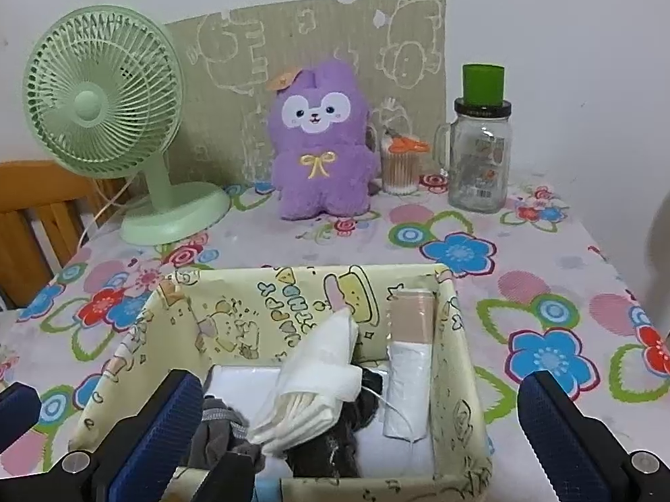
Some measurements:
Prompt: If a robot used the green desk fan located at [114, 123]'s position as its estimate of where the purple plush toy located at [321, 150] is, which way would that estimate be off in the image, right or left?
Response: left

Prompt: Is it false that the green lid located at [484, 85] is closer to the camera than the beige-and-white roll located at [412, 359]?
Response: yes

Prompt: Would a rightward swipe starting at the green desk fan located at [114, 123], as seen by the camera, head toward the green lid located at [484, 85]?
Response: yes

